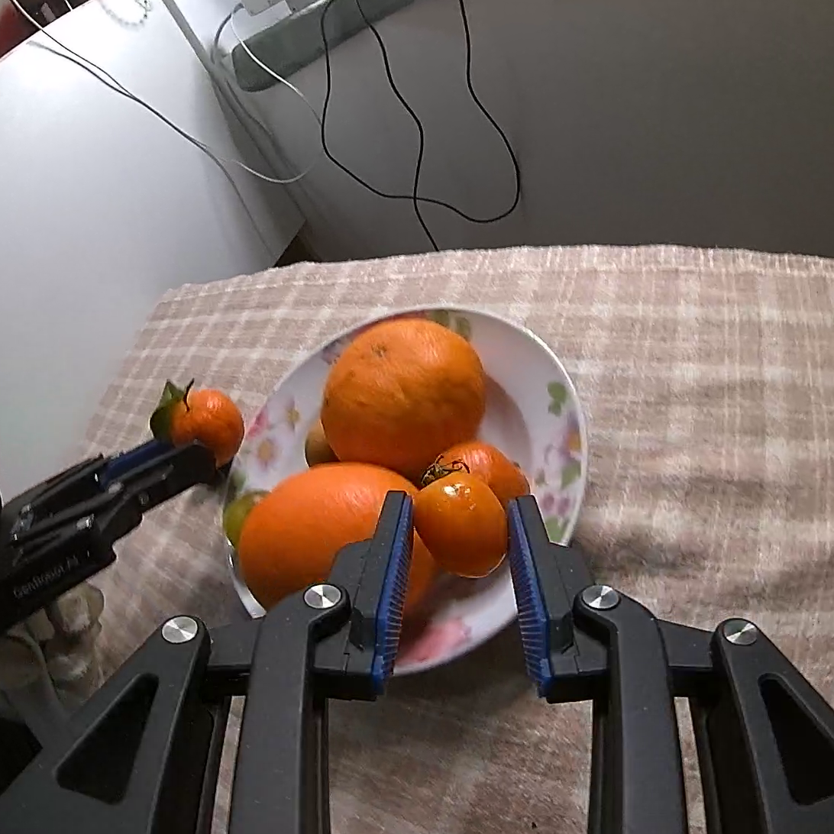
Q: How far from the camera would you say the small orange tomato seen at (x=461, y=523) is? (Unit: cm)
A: 12.8 cm
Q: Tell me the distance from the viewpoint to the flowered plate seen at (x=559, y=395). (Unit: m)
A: 0.191 m
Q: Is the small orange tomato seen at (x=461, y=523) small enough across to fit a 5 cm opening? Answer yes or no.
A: yes
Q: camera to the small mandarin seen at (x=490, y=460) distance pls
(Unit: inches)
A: 6.5 in
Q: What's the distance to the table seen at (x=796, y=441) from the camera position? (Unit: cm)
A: 16.8 cm
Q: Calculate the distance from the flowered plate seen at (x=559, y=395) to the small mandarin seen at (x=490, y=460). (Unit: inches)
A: 1.8 in
